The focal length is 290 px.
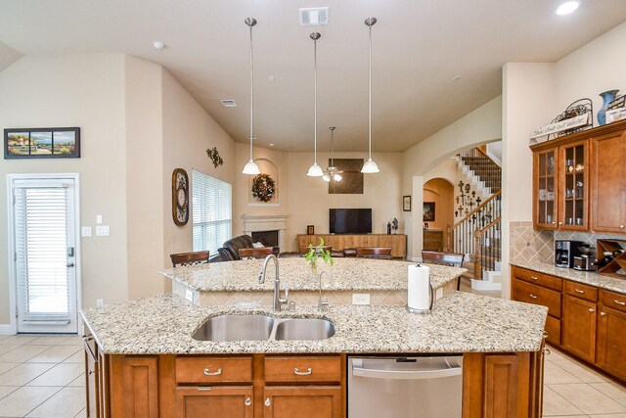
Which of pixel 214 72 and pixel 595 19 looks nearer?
pixel 595 19

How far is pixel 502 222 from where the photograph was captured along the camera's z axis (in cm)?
377

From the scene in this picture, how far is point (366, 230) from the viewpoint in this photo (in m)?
8.66

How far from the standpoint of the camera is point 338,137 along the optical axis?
7.25 m

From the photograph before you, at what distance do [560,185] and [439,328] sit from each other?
2795mm

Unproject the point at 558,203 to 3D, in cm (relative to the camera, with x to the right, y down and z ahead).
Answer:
(283, -7, 330)

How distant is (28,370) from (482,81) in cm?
639

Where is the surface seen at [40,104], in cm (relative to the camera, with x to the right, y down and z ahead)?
(-334, -128, 352)

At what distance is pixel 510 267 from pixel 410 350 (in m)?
2.91

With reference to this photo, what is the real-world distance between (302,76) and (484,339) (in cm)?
366

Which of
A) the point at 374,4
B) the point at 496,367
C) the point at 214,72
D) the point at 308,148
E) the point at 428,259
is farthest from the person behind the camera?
the point at 308,148

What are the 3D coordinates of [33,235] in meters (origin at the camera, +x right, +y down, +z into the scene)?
(-3.48, 0.33, 3.58)

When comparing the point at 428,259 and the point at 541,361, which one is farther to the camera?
the point at 428,259

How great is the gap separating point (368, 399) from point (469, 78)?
4.22 meters

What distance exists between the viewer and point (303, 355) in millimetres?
1536

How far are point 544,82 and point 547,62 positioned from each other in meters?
0.25

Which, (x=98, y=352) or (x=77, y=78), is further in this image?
(x=77, y=78)

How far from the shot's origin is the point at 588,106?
321cm

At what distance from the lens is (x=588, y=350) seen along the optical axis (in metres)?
2.76

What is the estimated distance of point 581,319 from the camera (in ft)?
9.21

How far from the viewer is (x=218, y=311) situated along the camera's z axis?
6.60 ft

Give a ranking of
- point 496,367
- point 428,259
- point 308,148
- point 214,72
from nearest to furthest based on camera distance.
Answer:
1. point 496,367
2. point 428,259
3. point 214,72
4. point 308,148

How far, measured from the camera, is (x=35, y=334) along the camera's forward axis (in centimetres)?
363
